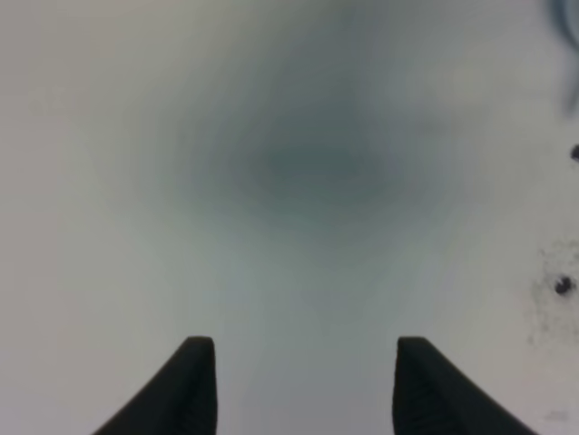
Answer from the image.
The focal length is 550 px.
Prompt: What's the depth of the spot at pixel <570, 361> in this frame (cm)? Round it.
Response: I'd estimate 29 centimetres.

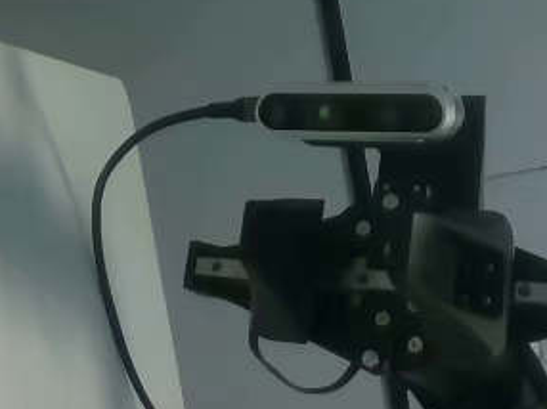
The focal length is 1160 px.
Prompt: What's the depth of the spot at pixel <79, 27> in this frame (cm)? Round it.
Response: I'd estimate 147 centimetres.

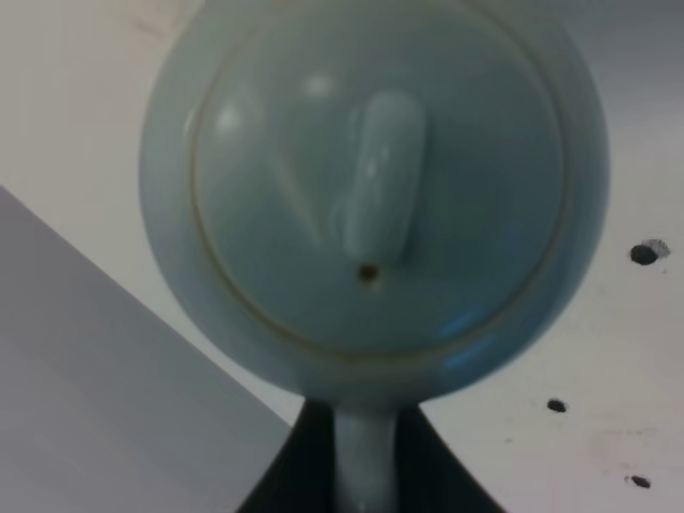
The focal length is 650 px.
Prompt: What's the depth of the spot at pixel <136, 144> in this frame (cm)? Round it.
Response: I'd estimate 27 centimetres.

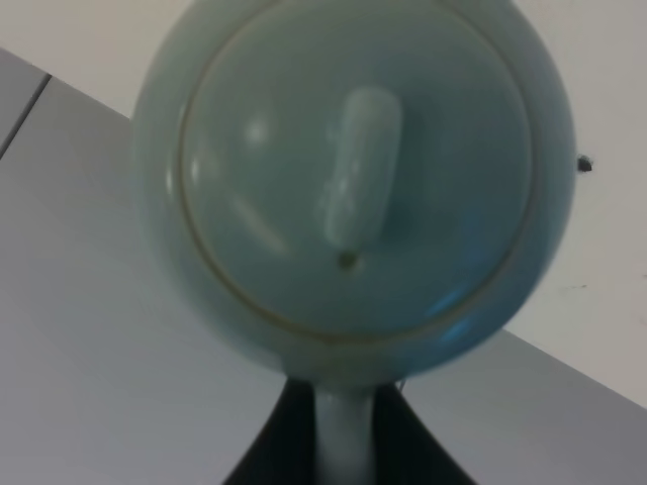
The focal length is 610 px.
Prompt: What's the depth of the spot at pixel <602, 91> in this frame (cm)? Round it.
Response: I'd estimate 21 centimetres.

